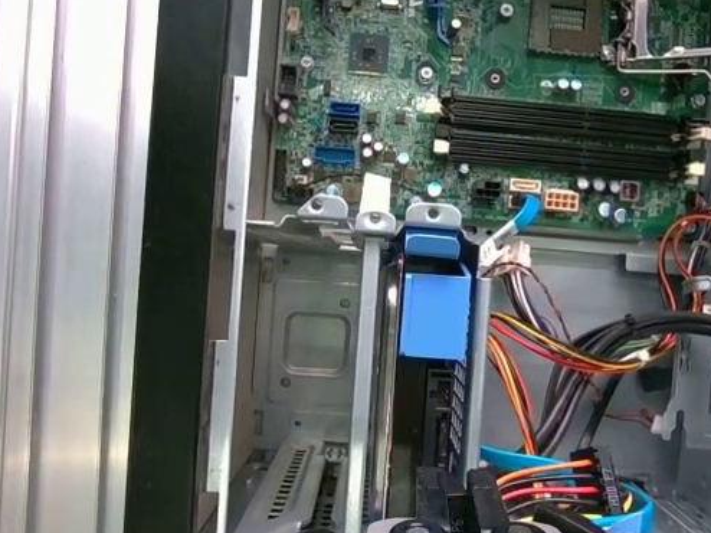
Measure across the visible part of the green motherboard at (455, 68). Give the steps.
True span ≈ 24.8 cm
Edges: (281, 58), (705, 83)
Span in the image = √((705 − 281)² + (83 − 58)²) = 425 px
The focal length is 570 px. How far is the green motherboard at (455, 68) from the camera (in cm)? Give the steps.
Distance = focal length × true span / span in the image = 570 × 24.8 / 425 = 33.3 cm
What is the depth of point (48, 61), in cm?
33.1
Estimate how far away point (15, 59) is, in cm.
32.9
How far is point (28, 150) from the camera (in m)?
0.33
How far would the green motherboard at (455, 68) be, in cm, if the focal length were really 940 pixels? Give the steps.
Distance = focal length × true span / span in the image = 940 × 24.8 / 425 = 54.9 cm
